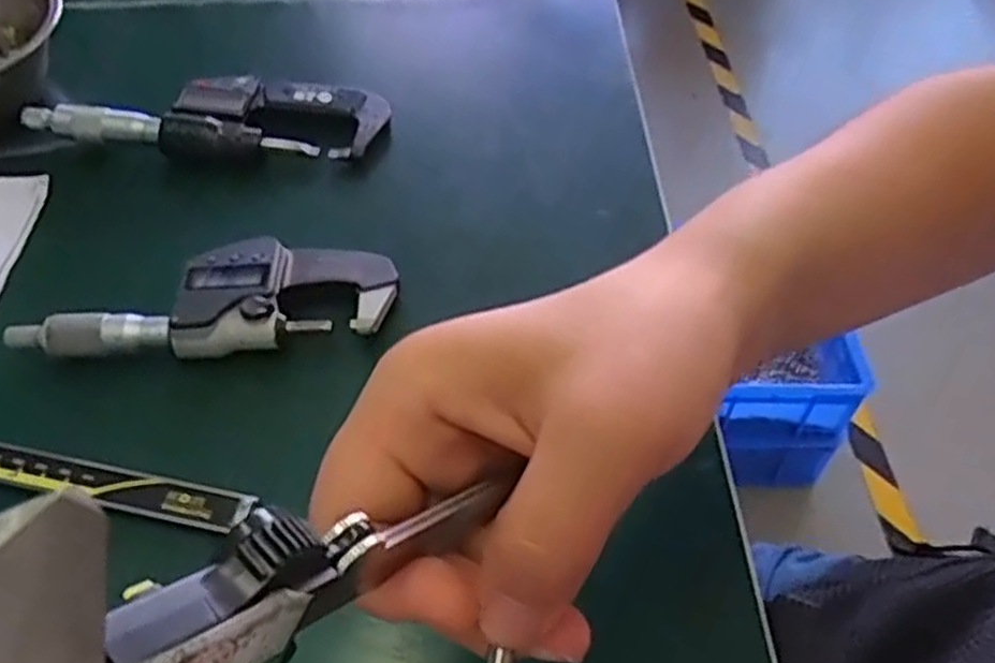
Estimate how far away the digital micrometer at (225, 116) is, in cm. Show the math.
Edges: (20, 114), (388, 121)
Actual span ≈ 19.0 cm
Span in pixels = √((388 - 20)² + (121 - 114)²) = 368 px
Focal length ≈ 860 px
Depth = focal length × actual span / span in pixels = 860 × 19.0 / 368 = 44.4 cm
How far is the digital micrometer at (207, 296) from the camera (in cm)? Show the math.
Edges: (3, 333), (398, 274)
Actual span ≈ 17.1 cm
Span in pixels = √((398 - 3)² + (333 - 274)²) = 399 px
Depth = focal length × actual span / span in pixels = 860 × 17.1 / 399 = 36.9 cm
